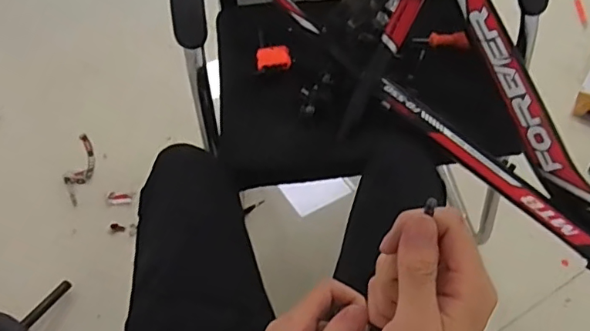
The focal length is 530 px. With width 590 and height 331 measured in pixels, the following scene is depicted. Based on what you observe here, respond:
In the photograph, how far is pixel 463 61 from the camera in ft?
3.219

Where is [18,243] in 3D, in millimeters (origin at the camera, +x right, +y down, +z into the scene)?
(-651, 189, 1307)

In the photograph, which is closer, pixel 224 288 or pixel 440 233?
pixel 440 233

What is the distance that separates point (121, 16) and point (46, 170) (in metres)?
0.827

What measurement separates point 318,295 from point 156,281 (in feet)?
0.911

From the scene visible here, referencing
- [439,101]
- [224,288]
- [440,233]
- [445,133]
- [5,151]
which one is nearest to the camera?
[440,233]

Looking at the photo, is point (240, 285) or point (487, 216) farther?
point (487, 216)

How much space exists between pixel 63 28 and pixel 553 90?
1.700 metres

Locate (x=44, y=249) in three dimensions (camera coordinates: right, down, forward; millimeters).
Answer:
(-587, 202, 1296)

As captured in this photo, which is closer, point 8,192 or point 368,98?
point 368,98

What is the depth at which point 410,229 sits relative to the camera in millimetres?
271

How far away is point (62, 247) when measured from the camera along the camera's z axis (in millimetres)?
1300

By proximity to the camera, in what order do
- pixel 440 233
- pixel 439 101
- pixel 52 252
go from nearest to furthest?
pixel 440 233, pixel 439 101, pixel 52 252

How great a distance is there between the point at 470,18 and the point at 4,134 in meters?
1.318

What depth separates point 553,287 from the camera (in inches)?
45.72

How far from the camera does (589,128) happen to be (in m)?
1.386

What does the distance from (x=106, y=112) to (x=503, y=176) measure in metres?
1.140

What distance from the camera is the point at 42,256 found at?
1.288 m

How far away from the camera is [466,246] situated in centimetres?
27.0

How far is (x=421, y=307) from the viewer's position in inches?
10.48

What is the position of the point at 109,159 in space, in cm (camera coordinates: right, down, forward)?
(-48.2, -1.1, 144.2)

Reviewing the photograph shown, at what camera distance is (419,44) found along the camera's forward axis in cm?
95.0

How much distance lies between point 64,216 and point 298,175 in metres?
0.762
